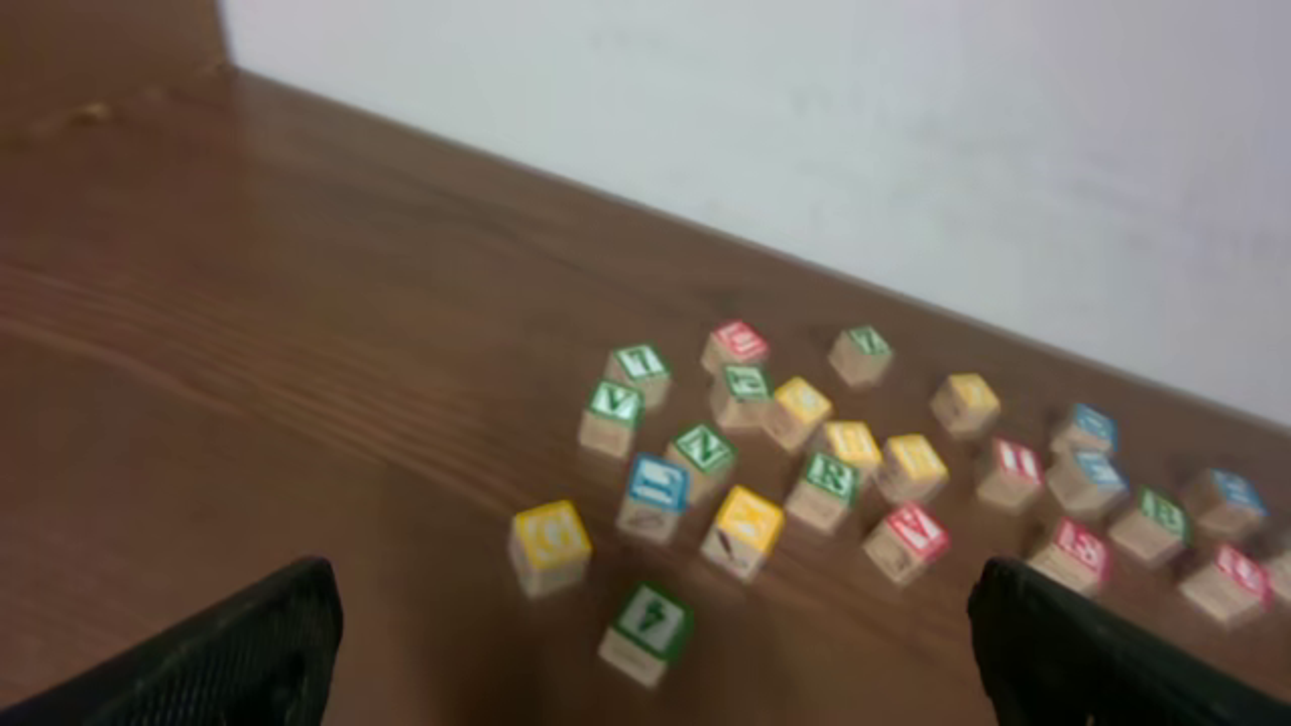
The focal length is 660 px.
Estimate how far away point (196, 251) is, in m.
0.44
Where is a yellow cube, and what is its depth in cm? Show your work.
Pixel: (741, 537)
Edge pixels: (725, 567), (762, 498)
Apparent size = √((762 - 725)² + (567 - 498)²) = 78 px
True size ≈ 4.2 cm
Depth = focal length × true size / apparent size = 660 × 4.2 / 78 = 35.5 cm
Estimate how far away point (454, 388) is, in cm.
40.5
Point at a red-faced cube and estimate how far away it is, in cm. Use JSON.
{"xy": [1074, 561], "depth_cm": 38.1}
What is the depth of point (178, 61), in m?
0.58
